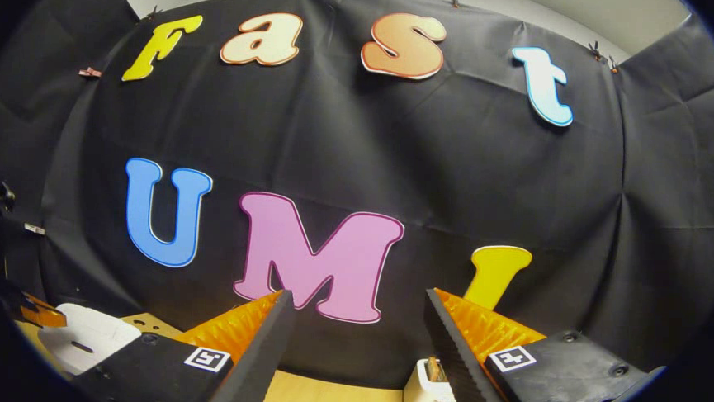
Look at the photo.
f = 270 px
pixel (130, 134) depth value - 20.6 in
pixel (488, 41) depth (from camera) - 20.4 in
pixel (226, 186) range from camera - 21.6 in
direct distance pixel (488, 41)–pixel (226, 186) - 31.1 in
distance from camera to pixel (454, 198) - 20.8 in
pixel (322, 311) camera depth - 22.5 in
